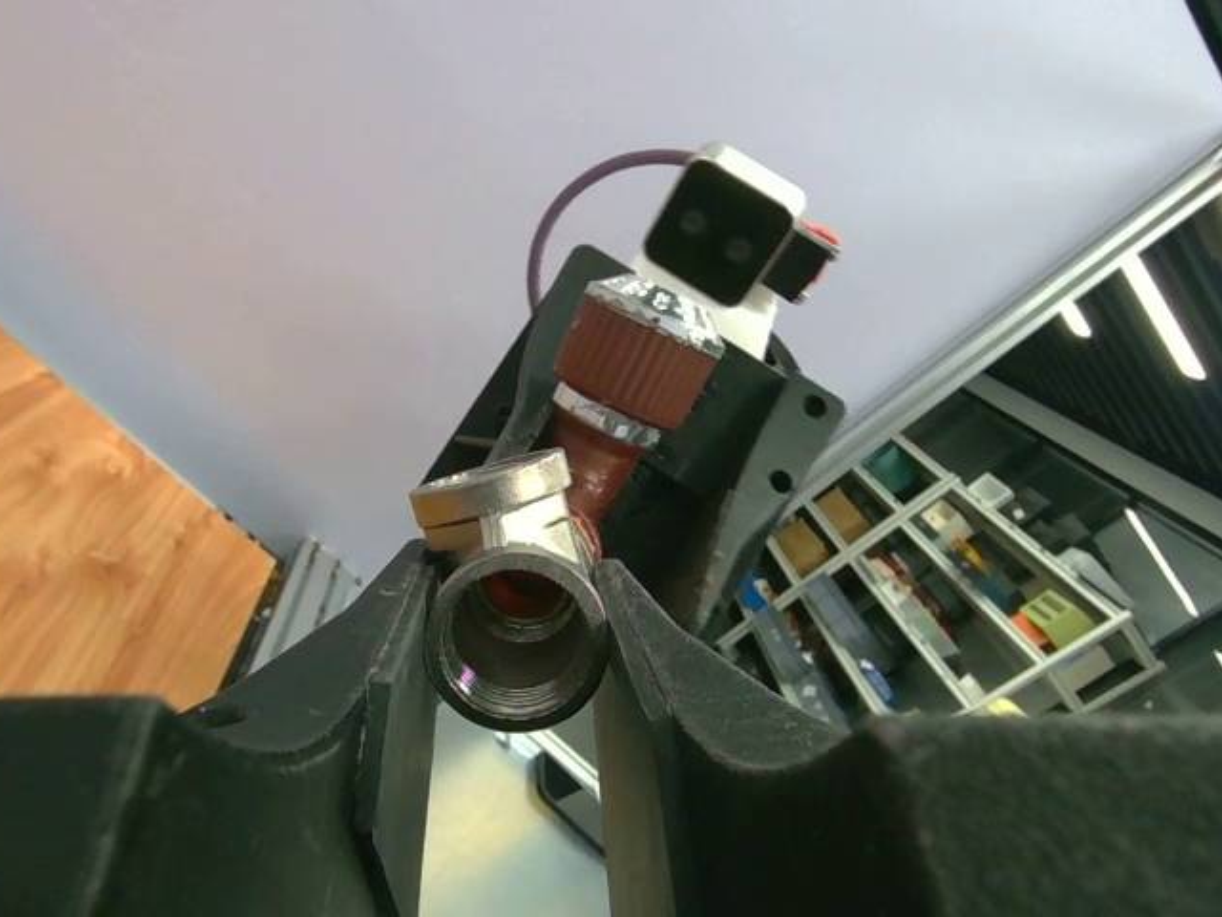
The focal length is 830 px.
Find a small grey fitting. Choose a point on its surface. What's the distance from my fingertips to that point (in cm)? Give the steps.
Where the fingertips would meet: at (518, 569), depth: about 14.9 cm
Small grey fitting: at (516, 629), depth: about 13.3 cm
Forward = object depth - fingertip depth = 13.3 - 14.9 = -1.6 cm
Right of the fingertips: about 0.0 cm
Down from the fingertips: about 0.8 cm
Total distance = sqrt(forward^2 + right^2 + down^2) = sqrt((-1.6)^2 + 0.0^2 + 0.8^2) = 1.8 cm
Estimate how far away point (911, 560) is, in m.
4.725
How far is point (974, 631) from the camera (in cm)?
424.3
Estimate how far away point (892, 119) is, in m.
0.722
